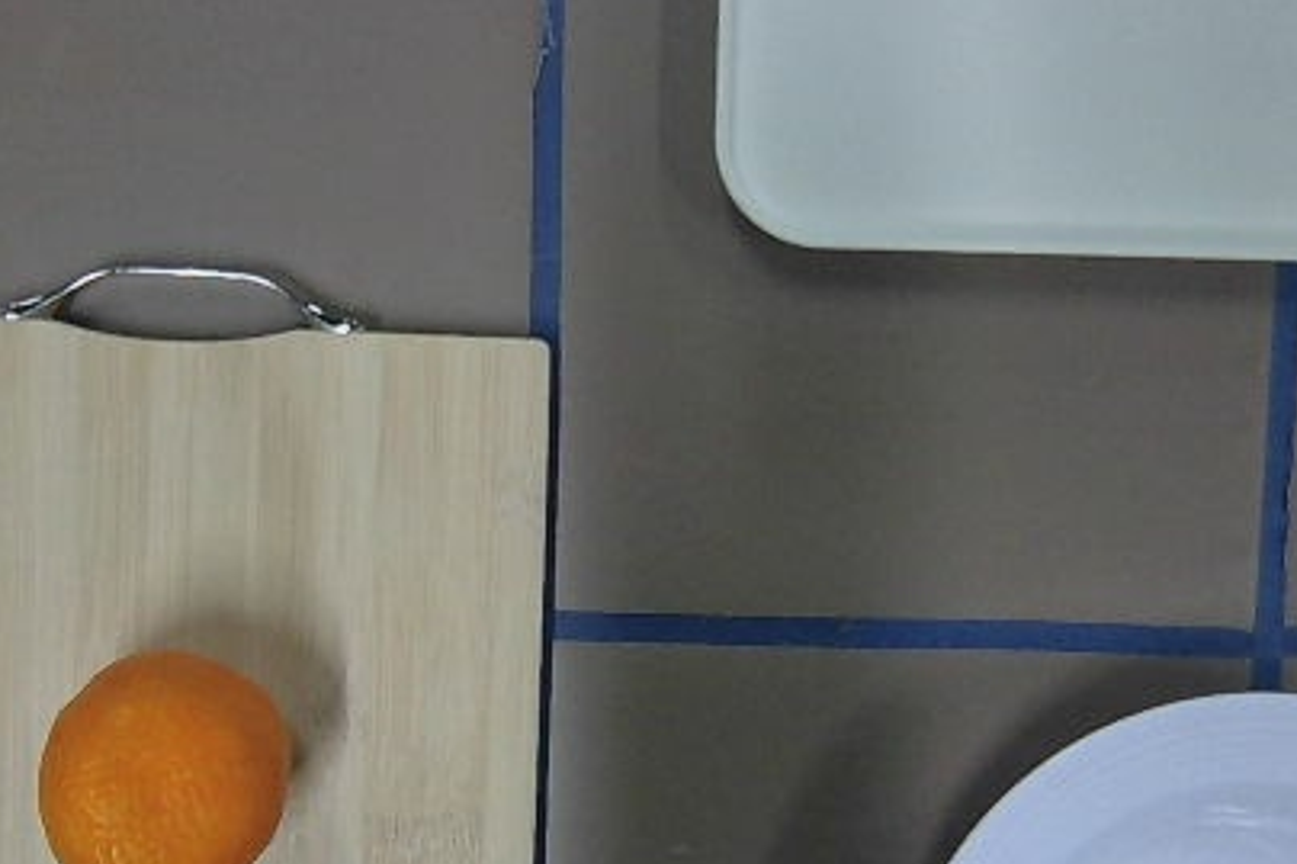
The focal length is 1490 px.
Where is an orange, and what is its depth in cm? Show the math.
Position in the image: (165, 759)
Edge pixels: (40, 780), (287, 780)
Size in the image = 287 − 40 = 247 px
True size ≈ 6.9 cm
Depth = focal length × true size ÷ size in the image = 1490 × 6.9 ÷ 247 = 41.6 cm
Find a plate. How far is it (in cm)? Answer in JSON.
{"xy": [1292, 849], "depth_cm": 48.4}
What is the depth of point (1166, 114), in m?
0.477
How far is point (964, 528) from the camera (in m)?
0.491
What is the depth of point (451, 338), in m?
0.474
